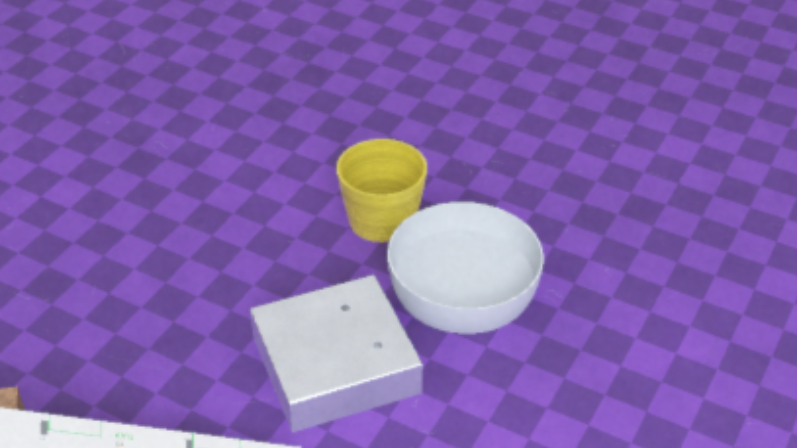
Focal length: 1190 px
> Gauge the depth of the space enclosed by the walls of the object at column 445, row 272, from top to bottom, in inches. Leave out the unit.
0.7
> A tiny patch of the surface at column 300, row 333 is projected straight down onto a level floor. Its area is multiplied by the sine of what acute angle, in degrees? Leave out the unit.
90
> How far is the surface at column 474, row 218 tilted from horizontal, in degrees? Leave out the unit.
82
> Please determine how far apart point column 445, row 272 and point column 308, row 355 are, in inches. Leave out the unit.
4.0
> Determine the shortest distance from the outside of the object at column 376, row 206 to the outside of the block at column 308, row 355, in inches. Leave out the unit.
1.7
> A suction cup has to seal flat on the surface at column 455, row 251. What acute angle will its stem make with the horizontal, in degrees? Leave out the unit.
90
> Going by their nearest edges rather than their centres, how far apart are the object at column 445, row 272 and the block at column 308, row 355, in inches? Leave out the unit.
0.4
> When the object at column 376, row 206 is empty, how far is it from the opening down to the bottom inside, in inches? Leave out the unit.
1.4
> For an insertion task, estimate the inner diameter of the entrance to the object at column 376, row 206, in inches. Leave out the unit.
1.8
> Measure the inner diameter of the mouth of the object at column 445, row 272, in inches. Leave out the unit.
3.1
